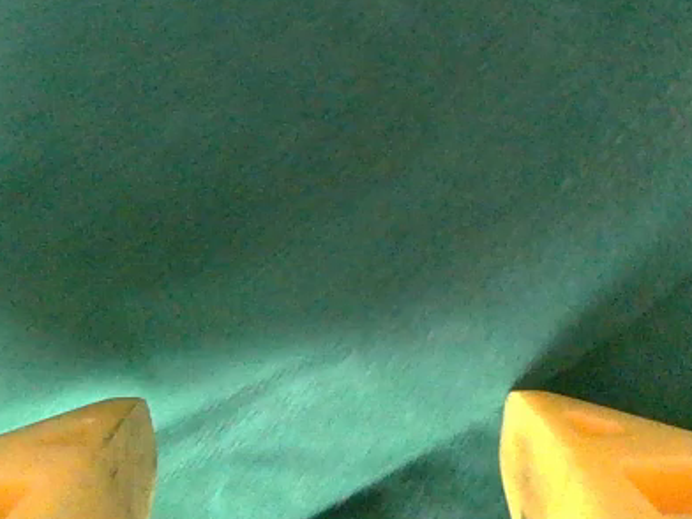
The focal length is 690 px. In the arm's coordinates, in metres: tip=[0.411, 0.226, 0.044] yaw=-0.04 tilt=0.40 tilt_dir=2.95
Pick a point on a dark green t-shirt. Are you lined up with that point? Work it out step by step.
Dark green t-shirt: at (320, 94)
Where the gripper would land: (338, 407)
Offset right in the image ≈ -0.006 m
Offset up in the image ≈ 0.043 m
Image right, in the arm's axes = (cos(yaw), sin(yaw)) = (cos(-0.04), sin(-0.04)) = (0.999, -0.040)
Image up, in the arm's axes = (-sin(yaw), cos(yaw)) = (0.040, 0.999)
Move = offset right * image right + offset up * image up = -0.006 * (0.999, -0.040) + 0.043 * (0.040, 0.999) = (-0.004, 0.043) m
Target = tip + move = (0.411, 0.226) + (-0.004, 0.043) = (0.407, 0.269) m
Distance to move = sqrt((-0.004)^2 + 0.043^2) = 0.043 m
Lined up (within 0.02 m)? 0.043 >= 0.02, so no
